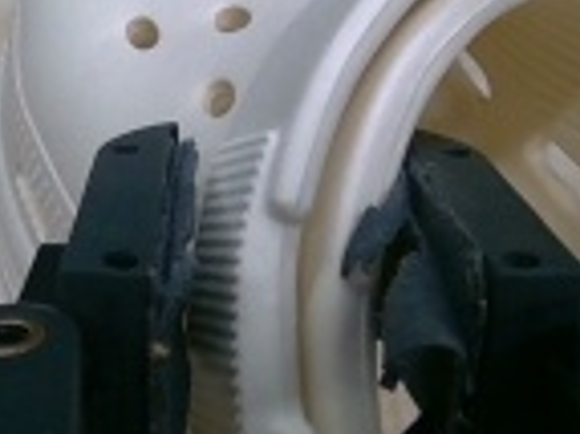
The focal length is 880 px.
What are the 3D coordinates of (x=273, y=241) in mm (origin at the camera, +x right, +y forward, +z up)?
(-2, 86, -2)

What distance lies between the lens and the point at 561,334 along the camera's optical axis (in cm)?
7.8

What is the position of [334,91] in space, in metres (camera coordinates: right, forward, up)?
(0.004, 0.088, 0.013)

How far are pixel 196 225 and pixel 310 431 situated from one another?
0.083 ft

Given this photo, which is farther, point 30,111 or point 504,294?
point 30,111

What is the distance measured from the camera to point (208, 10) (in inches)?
5.98

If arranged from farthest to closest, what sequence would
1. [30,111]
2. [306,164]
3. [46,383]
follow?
1. [30,111]
2. [306,164]
3. [46,383]

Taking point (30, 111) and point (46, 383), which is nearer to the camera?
point (46, 383)

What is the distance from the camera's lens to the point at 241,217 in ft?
0.288

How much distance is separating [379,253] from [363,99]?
1.6 cm

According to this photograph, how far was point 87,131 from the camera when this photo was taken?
0.146 m

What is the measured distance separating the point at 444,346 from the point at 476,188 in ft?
0.061

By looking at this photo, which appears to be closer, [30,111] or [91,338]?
[91,338]

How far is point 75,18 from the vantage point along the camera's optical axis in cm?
15.7

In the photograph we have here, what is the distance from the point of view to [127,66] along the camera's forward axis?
14.8 cm

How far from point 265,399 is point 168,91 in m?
0.072

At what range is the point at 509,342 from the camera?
7.7 centimetres

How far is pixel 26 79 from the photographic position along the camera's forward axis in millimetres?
161

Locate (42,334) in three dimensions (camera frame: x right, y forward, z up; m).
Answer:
(-0.020, 0.070, -0.009)

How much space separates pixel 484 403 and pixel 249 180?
3.0cm

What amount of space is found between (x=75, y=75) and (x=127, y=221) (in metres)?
0.077

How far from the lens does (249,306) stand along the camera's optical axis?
3.34 inches

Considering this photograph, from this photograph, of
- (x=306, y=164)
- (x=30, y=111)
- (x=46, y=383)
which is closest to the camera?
(x=46, y=383)
